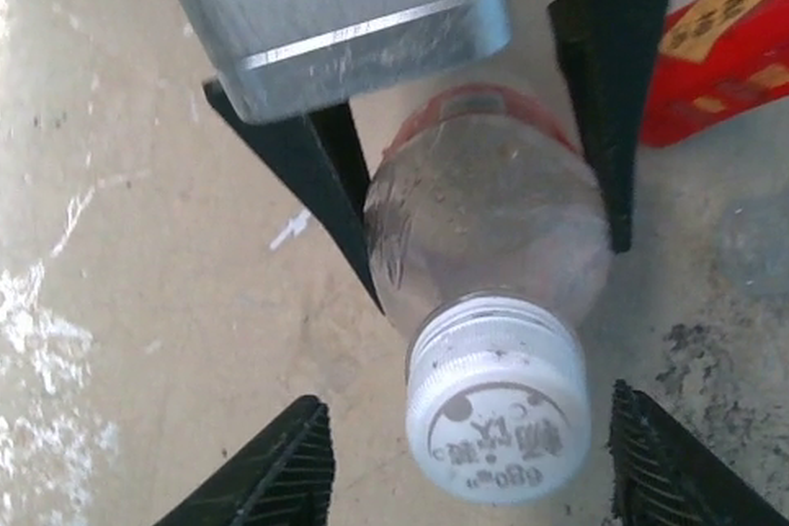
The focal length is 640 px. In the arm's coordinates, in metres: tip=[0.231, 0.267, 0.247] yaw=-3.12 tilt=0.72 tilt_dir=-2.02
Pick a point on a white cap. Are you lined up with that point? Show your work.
White cap: pixel (499, 412)
Spot straight below the gripper: (469, 426)
Error right in the image ≈ 0.004 m
Error up in the image ≈ 0.002 m
Image right, in the arm's axes = (cos(yaw), sin(yaw)) = (cos(-3.12), sin(-3.12)) = (-1.000, -0.022)
Image up, in the arm's axes = (-sin(yaw), cos(yaw)) = (0.022, -1.000)
Move = error right × image right + error up × image up = 0.004 × (-1.000, -0.022) + 0.002 × (0.022, -1.000) = (-0.004, -0.002) m
Target = tip + move = (0.231, 0.267) + (-0.004, -0.002) = (0.227, 0.265) m
Length of the move = √((-0.004)² + (-0.002)²) = 0.004 m
Lined up (within 0.02 m)? 0.004 < 0.02, so yes
